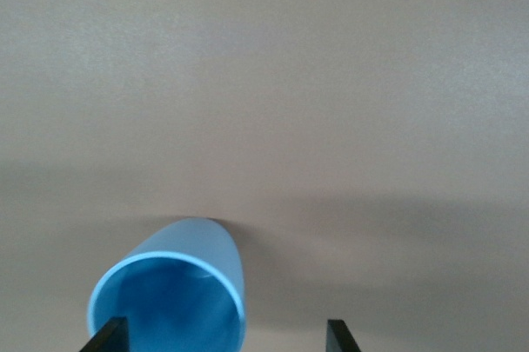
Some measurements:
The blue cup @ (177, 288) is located 0.099 m from the end effector's fingertips.
